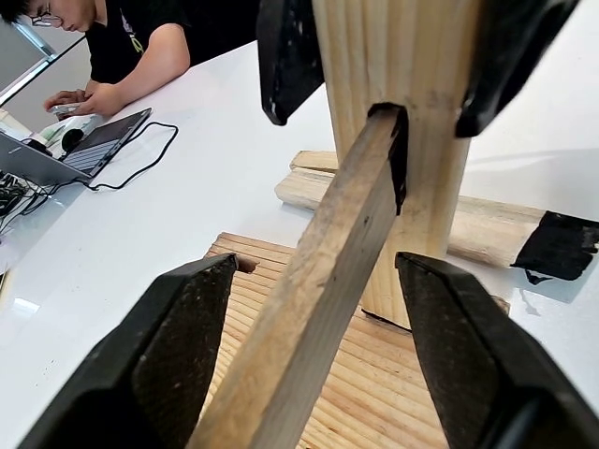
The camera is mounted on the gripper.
From where this photo was taken, how far away is the spot at pixel <372, 22> (cm)?
7.3

Find which of the spot at pixel <282, 313> and the spot at pixel <439, 159> lies farther from the camera.
spot at pixel <439, 159>

Could you estimate how far the spot at pixel <133, 112> is from the camera (cm)?
69.6

What depth would a depth sensor at the camera report for the spot at pixel <293, 44> (cm)?
8.3

The spot at pixel <253, 206> — depth (cm)?
29.6

Measure the straight-line distance from the spot at pixel <133, 112> to the spot at pixel <253, 206>. Measure in cm.
61.4

